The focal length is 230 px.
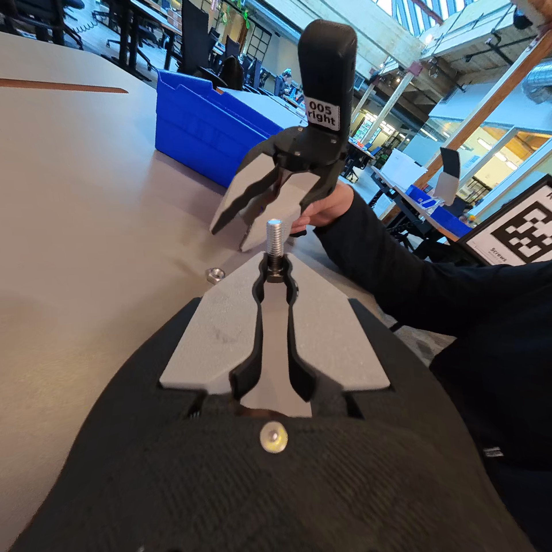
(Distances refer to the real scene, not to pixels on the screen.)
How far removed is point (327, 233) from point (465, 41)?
20.450 feet

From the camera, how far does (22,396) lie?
0.116 meters

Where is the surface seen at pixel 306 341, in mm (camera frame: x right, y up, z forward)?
(10, -21, 76)

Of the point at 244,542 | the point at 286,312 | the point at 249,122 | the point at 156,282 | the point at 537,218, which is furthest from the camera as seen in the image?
the point at 537,218

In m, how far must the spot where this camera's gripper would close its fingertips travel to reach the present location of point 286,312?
0.114

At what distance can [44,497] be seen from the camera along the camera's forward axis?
0.098 m

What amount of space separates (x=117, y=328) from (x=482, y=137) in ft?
22.323

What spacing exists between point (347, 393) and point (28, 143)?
0.374 m

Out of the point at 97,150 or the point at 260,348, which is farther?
the point at 97,150

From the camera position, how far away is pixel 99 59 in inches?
22.40

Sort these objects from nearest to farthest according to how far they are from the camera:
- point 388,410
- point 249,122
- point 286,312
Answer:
point 388,410 < point 286,312 < point 249,122

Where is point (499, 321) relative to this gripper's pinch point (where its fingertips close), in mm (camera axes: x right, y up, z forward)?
(311, -77, 168)

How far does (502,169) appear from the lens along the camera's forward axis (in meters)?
4.542

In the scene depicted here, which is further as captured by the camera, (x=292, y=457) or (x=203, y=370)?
(x=203, y=370)

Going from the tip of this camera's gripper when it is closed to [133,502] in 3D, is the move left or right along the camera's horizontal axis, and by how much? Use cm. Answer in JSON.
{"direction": "left", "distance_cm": 2.5}

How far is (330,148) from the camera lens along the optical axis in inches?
9.17

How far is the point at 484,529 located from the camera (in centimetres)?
3.9

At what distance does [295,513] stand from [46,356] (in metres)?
0.161

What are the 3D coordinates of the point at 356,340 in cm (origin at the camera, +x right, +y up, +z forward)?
(2.7, -2.1, 7.7)

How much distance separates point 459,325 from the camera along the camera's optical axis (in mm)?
362

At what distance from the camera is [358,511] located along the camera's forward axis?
1.58 inches

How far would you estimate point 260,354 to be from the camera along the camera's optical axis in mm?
76

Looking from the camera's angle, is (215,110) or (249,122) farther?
(249,122)

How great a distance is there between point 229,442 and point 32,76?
57.1 centimetres

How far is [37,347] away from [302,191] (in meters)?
0.214

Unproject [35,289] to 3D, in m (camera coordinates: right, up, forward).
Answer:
(-0.157, -0.009, 0.151)

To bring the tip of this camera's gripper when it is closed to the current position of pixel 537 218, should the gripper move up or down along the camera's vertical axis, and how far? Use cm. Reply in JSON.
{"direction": "up", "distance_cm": 17.7}
